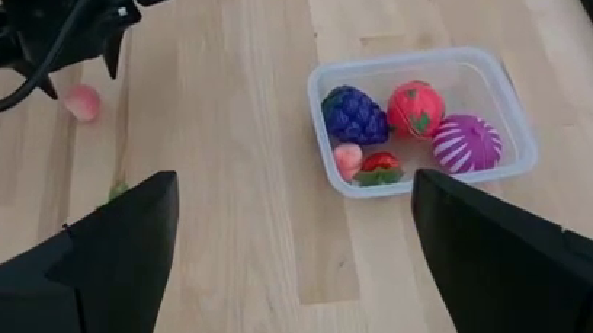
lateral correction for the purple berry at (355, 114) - right
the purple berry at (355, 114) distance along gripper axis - 10.8 inches
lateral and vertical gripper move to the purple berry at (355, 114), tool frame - right by 3.1 inches, down by 3.5 inches
